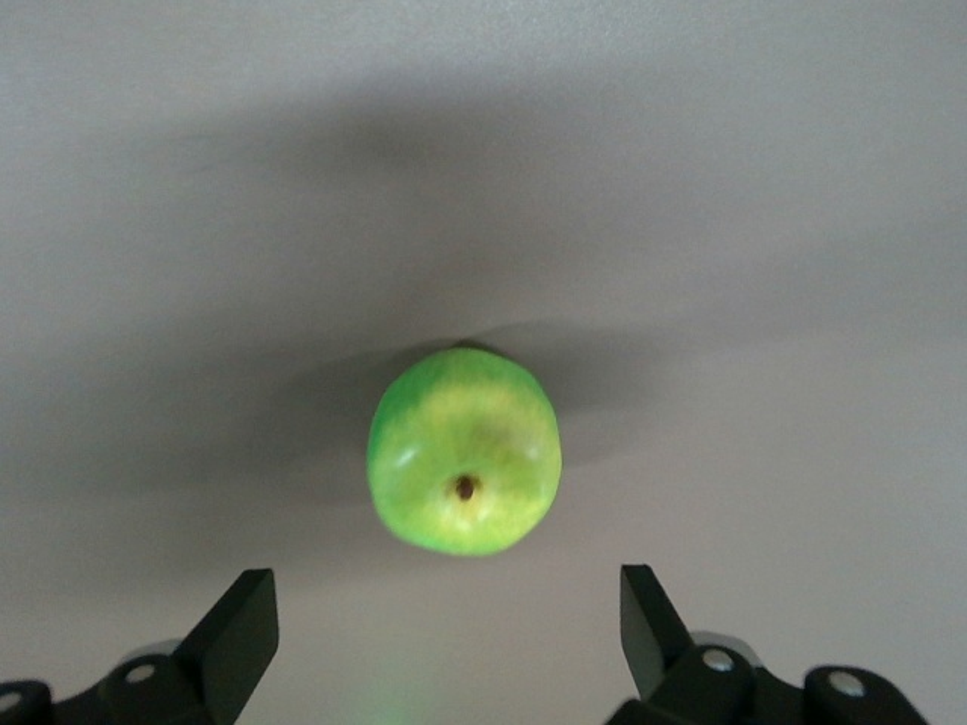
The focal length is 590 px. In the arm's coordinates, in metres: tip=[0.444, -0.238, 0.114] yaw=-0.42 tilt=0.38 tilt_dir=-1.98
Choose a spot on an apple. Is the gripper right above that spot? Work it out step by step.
Apple: at (464, 438)
Going straight down, the gripper lands at: (454, 460)
Offset right in the image: about 0.004 m
Offset up in the image: about 0.008 m
Image right, in the arm's axes = (cos(yaw), sin(yaw)) = (cos(-0.42), sin(-0.42)) = (0.913, -0.408)
Image up, in the arm's axes = (-sin(yaw), cos(yaw)) = (0.408, 0.913)
Move = offset right * image right + offset up * image up = 0.004 * (0.913, -0.408) + 0.008 * (0.408, 0.913) = (0.007, 0.006) m
Target = tip + move = (0.444, -0.238) + (0.007, 0.006) = (0.451, -0.232) m
Length of the move = sqrt(0.007^2 + 0.006^2) = 0.009 m
Lined up (within 0.02 m)? 0.009 < 0.02, so yes
